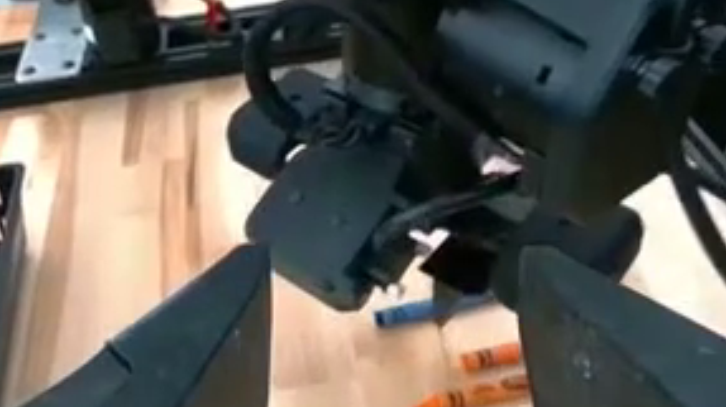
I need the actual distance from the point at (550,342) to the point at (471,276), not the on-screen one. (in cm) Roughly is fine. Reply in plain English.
Straight-line distance, the point at (550,342) to the point at (471,276): 25 centimeters.
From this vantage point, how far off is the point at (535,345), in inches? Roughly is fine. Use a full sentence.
The distance from the camera to the point at (535,345) is 4 inches.
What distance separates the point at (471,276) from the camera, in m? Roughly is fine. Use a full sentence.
From the viewpoint of this photo, the point at (471,276) is 0.34 meters away.
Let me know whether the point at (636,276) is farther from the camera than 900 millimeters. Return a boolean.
false
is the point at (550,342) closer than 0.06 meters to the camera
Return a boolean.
false
